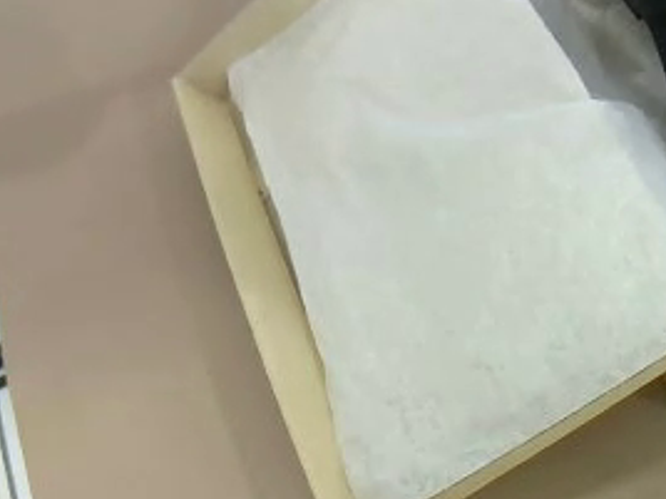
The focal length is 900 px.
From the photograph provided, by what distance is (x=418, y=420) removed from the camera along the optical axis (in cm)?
45.8

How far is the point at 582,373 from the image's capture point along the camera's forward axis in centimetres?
39.8

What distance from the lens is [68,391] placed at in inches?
21.27

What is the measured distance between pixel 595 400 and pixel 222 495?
220 millimetres

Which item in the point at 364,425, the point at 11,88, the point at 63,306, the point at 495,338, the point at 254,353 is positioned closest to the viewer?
the point at 495,338

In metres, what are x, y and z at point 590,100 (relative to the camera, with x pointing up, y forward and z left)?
(0.076, 0.432, -0.125)

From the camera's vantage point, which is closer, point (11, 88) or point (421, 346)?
point (421, 346)

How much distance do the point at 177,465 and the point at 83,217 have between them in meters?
0.195

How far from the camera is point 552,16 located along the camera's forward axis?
0.471m

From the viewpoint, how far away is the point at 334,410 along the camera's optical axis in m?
0.491

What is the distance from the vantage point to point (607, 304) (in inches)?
15.69

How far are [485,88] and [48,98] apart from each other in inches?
14.21

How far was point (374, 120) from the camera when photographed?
522mm

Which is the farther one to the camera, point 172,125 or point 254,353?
point 172,125

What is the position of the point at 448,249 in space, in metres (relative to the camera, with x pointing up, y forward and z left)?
(0.000, 0.468, -0.060)

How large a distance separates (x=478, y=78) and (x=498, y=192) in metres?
0.069

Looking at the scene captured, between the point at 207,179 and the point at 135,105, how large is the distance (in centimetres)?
14.0

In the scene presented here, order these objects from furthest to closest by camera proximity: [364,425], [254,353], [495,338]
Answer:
1. [254,353]
2. [364,425]
3. [495,338]

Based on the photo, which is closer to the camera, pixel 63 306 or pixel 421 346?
pixel 421 346

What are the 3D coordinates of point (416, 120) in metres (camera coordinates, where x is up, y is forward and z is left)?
(0.073, 0.501, -0.045)

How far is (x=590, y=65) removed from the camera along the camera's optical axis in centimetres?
46.0

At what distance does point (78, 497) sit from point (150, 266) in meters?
0.153

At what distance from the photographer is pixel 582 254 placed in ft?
1.356
